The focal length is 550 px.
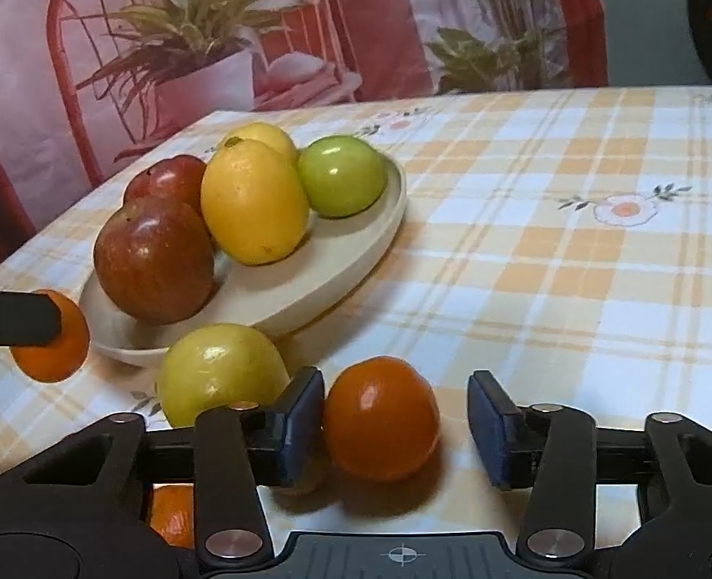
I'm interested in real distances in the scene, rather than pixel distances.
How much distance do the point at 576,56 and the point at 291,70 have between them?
1.740 ft

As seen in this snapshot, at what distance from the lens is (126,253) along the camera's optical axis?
23.7 centimetres

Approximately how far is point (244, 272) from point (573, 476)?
243 mm

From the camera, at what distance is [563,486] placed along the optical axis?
0.230ft

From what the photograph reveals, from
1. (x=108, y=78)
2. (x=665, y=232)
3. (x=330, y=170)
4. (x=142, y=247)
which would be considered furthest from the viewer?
(x=108, y=78)

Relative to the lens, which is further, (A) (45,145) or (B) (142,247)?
(A) (45,145)

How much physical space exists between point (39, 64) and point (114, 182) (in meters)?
0.237

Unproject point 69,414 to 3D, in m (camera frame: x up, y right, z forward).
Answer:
(-0.065, -0.147, 0.247)

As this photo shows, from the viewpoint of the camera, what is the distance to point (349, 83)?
783mm

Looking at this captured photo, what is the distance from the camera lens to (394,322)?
9.06 inches

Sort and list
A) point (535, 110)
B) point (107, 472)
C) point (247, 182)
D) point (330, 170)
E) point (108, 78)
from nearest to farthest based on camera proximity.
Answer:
point (107, 472) → point (247, 182) → point (330, 170) → point (535, 110) → point (108, 78)

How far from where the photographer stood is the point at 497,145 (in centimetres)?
34.0

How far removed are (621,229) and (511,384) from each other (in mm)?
101

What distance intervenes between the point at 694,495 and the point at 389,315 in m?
0.177

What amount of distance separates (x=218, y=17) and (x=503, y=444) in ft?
2.372

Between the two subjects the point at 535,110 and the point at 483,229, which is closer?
the point at 483,229

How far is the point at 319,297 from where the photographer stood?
0.746ft

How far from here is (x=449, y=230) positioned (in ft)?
0.898

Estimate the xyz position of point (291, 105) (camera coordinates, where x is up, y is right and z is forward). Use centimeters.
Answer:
(26.5, -9.7, 75.9)

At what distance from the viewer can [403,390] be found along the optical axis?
14.4cm

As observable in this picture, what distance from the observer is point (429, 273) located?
24.8 centimetres

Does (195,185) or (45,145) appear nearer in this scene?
(195,185)

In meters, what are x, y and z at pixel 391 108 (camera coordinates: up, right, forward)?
(0.162, 0.031, 0.472)
